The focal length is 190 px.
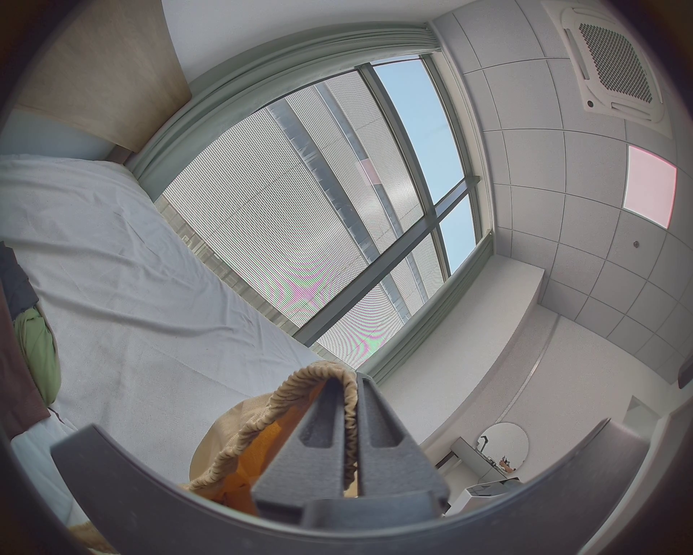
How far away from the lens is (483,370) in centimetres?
148.1

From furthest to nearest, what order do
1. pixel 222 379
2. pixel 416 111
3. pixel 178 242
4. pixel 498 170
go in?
pixel 498 170, pixel 416 111, pixel 178 242, pixel 222 379

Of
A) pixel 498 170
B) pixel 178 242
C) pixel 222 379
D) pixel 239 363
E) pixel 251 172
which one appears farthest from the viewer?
pixel 498 170

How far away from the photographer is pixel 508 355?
6.204 feet

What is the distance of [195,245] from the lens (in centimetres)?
87.3

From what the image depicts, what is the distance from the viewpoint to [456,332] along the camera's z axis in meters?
1.908

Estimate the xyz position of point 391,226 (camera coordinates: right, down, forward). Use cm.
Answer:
(39.1, -45.2, 157.4)

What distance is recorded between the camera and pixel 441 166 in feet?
5.416

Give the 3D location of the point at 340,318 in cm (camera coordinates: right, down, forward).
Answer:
(-4.5, 32.0, 145.7)

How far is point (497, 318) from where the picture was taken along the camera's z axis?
1746 millimetres

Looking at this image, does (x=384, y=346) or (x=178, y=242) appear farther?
(x=384, y=346)

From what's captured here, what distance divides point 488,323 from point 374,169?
1993 millimetres

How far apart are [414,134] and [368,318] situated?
5.685ft

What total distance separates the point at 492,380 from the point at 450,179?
8.276 ft

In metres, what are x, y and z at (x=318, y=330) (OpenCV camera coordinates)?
(-0.212, 0.405, 1.397)

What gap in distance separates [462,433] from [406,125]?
130.76 inches

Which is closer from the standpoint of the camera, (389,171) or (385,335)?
(389,171)

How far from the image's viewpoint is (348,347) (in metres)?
1.671

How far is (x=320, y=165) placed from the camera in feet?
3.626

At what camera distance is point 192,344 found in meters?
0.410

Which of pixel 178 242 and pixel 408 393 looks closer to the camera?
pixel 178 242

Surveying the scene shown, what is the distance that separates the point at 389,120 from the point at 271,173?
101.9cm

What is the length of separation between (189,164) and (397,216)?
154.8 centimetres
